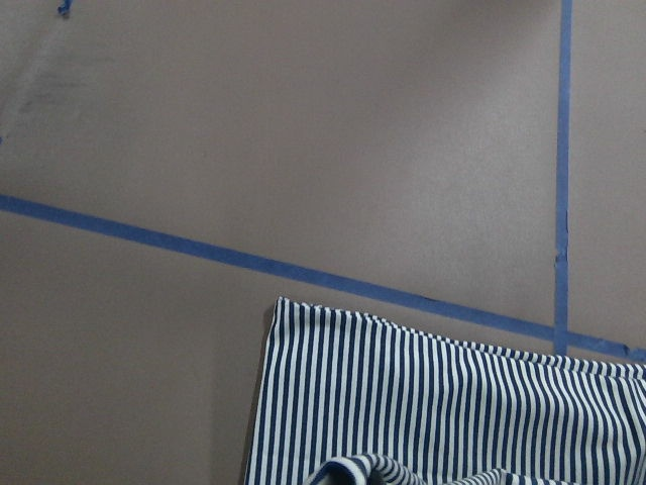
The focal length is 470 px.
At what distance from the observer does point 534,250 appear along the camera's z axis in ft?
1.111

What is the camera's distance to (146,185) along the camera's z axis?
1.032 feet

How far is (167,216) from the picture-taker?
1.016 feet

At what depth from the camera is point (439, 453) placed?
0.922 feet

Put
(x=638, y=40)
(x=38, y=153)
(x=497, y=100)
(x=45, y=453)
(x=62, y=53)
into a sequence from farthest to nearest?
(x=638, y=40)
(x=497, y=100)
(x=62, y=53)
(x=38, y=153)
(x=45, y=453)

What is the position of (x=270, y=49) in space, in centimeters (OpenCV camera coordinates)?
(-4.1, -15.1, 36.3)

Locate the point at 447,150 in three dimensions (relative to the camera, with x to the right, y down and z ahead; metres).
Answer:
(0.094, -0.072, 0.355)

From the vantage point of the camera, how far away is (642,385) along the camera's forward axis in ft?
1.023

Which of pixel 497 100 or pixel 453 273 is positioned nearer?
pixel 453 273

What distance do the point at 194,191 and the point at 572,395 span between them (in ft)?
0.925

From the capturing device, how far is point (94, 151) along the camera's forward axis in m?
0.318

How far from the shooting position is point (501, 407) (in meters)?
0.291

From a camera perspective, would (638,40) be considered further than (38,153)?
Yes

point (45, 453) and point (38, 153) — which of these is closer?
point (45, 453)

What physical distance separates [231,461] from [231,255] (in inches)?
4.86

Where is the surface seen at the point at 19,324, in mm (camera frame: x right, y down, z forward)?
(-180, 47, 277)

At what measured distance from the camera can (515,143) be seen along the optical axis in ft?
1.199

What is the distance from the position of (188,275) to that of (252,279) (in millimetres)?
41

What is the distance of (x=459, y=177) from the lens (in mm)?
349

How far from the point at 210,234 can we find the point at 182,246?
19 mm

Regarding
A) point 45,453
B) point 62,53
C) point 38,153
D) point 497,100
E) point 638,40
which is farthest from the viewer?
point 638,40

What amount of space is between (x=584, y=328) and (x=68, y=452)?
335 millimetres
